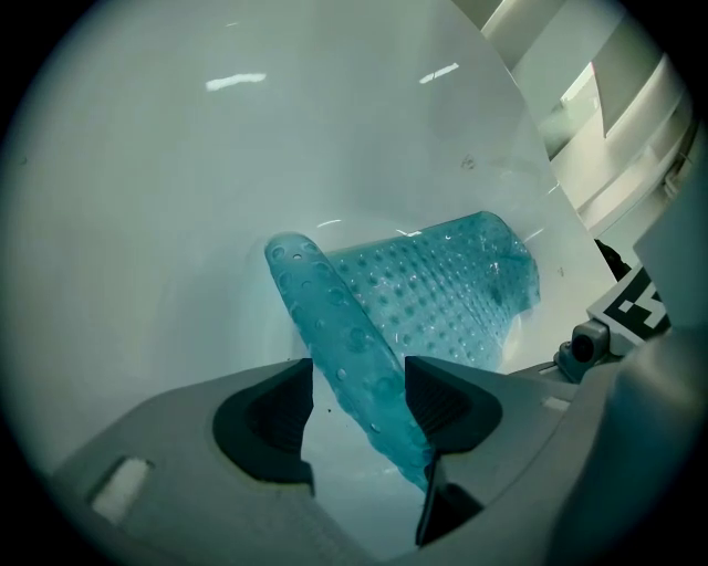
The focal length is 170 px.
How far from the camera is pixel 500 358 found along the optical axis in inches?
13.30

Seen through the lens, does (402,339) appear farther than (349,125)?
Yes

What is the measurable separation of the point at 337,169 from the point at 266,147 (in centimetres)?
10.8

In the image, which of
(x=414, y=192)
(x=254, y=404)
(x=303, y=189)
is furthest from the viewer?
(x=414, y=192)

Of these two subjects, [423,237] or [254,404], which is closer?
[254,404]

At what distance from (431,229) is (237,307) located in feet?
1.439

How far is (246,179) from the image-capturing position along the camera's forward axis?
7.00 inches

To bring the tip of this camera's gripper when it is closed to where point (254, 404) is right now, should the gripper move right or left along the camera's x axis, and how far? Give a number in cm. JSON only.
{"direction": "left", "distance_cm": 4.1}

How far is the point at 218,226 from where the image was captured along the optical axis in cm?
16.0

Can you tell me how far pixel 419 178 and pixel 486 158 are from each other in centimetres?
17.4

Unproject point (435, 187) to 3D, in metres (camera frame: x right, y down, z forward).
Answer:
(0.166, -0.194, 0.305)

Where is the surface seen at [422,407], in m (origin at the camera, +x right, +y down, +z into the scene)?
(0.034, 0.066, 0.071)

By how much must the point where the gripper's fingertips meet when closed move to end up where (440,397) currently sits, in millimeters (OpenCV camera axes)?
(28, -3, -52)

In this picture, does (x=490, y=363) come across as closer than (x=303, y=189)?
No

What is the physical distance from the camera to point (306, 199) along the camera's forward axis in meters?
0.243

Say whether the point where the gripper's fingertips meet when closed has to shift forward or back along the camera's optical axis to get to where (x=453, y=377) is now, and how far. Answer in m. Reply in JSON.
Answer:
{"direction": "back", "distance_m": 0.053}

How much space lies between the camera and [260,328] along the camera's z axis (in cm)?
18.9

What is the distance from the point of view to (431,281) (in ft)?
1.170

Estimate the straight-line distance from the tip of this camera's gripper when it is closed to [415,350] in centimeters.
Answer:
20.2

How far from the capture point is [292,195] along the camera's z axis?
22.5cm

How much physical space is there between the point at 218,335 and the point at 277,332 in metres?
0.072

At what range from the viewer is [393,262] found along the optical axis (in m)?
0.340

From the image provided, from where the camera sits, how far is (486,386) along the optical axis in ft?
0.149

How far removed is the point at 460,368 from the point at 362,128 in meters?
0.284

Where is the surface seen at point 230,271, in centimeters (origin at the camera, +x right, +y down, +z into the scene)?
(-15.4, -1.0, 17.7)

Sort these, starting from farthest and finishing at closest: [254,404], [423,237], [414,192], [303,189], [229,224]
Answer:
1. [423,237]
2. [414,192]
3. [303,189]
4. [229,224]
5. [254,404]

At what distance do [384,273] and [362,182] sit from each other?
0.170 meters
